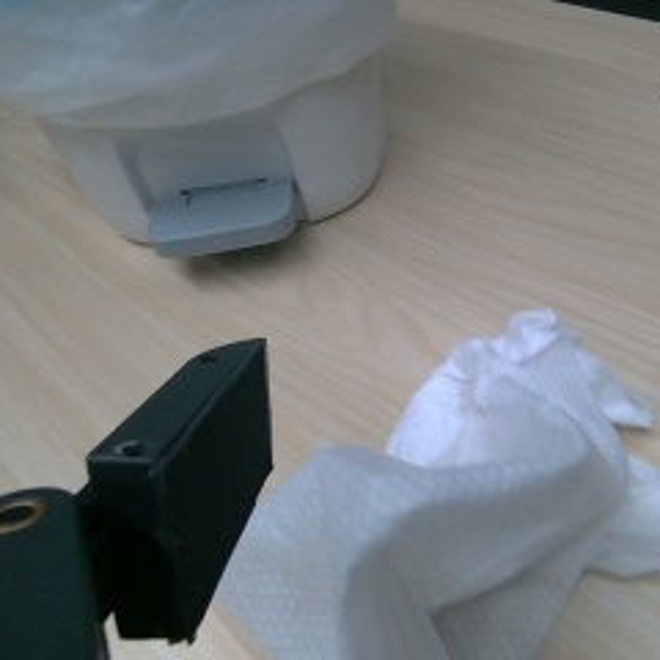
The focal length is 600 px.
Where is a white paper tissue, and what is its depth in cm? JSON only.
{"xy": [416, 551], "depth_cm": 14.3}
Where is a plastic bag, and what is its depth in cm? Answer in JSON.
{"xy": [100, 61], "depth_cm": 20.3}
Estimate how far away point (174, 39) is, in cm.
20.1
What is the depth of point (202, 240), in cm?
27.0
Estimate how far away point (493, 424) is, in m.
0.192
